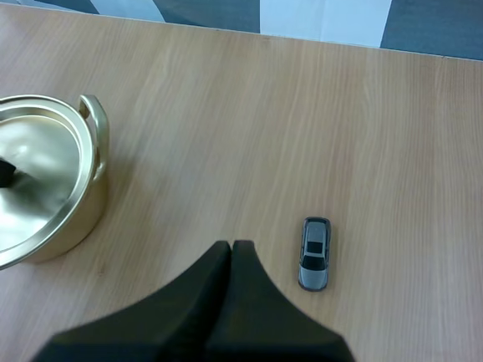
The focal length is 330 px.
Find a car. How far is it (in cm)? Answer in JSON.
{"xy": [314, 241], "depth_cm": 29.6}
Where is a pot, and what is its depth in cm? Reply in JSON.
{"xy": [53, 159], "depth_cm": 29.4}
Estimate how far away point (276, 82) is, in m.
0.396
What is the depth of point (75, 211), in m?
0.273
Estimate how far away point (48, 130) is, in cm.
30.7
